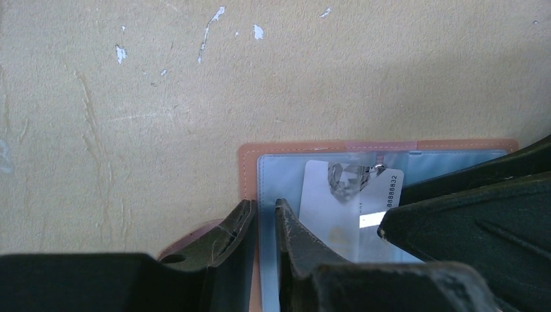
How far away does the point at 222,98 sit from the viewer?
148mm

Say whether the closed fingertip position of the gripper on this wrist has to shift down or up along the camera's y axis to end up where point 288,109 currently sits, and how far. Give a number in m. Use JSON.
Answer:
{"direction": "up", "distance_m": 0.052}

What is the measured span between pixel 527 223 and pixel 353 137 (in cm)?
8.3

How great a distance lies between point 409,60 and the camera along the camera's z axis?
0.152 m

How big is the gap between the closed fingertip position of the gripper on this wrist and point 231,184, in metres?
0.023

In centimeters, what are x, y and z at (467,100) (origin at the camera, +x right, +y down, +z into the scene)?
(10.7, -3.3, 15.8)

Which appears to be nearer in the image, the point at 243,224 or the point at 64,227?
the point at 243,224

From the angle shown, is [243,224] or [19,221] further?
[19,221]

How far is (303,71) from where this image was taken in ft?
0.489

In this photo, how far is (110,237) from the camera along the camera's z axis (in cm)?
15.7

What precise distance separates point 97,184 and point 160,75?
2.72 inches

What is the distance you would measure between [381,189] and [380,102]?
48 mm

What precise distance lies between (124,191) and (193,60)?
8.0 cm

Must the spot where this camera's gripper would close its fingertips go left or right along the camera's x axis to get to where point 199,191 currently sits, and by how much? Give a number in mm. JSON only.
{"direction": "left", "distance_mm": 37}

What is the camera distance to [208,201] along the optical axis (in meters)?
0.157

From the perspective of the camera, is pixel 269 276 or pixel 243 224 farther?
pixel 269 276

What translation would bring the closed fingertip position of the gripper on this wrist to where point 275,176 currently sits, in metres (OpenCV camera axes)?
(0.005, -0.015, 0.005)

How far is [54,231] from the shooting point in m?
0.154

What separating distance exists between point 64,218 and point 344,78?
0.566 feet

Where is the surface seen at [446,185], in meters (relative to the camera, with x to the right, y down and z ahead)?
(0.087, 0.014, 0.146)

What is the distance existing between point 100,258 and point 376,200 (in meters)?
0.144

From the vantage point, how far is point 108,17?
0.453ft

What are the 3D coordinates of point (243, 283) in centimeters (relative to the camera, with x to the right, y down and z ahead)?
(-1.2, 4.3, 9.6)

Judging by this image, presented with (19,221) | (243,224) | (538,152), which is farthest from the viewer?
(19,221)

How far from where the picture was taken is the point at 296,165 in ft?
0.502

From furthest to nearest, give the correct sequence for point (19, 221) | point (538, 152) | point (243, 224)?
point (19, 221) > point (538, 152) > point (243, 224)

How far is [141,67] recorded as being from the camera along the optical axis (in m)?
0.143
